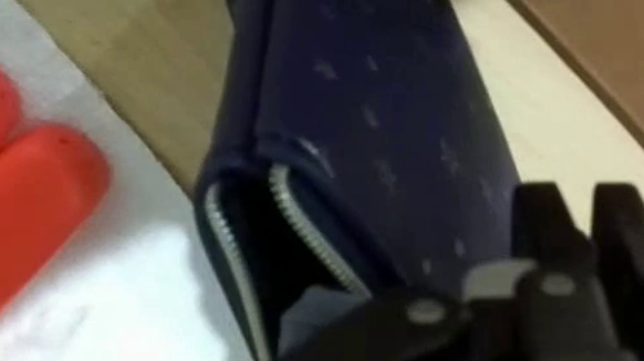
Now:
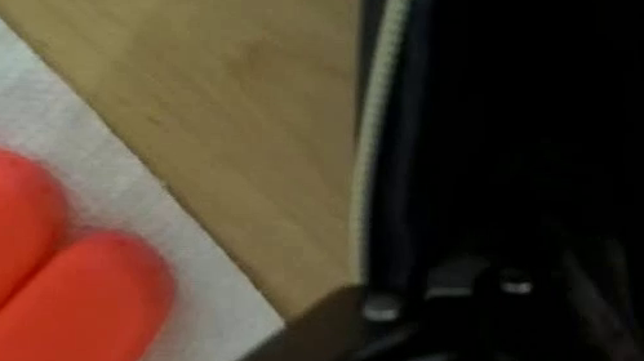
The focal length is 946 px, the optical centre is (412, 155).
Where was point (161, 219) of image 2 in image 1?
[100, 121]
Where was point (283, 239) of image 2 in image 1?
[201, 146]
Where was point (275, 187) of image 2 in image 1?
[195, 105]
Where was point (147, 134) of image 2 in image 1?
[89, 51]
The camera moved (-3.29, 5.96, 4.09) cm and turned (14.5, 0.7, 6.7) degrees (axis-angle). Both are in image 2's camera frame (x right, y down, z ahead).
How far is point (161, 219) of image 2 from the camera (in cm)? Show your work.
Same point in image 1: (100, 121)
Lens distortion: small
Corrected for the turn = (100, 121) rotated by (-14.5, -0.7, -6.7) degrees = (90, 403)
Parallax in y = 403 - 219 = 184 px
Pixels from centre = 403 - 155 = 248 px
Depth = (focal length · move down - pixels from centre · move ahead) / parallax = (946 · 5.96 - 248 · 4.09) / 184 = (5638.16 - 1014.32) / 184 = 4623.84 / 184 = 25.1 cm
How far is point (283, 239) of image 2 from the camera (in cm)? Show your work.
Same point in image 1: (201, 146)
Lens distortion: small
Corrected for the turn = (201, 146) rotated by (-14.5, -0.7, -6.7) degrees = (196, 417)
Parallax in y = 417 - 239 = 178 px
Pixels from centre = 417 - 155 = 262 px
Depth = (focal length · move down - pixels from centre · move ahead) / parallax = (946 · 5.96 - 262 · 4.09) / 178 = (5638.16 - 1071.58) / 178 = 4566.58 / 178 = 25.7 cm
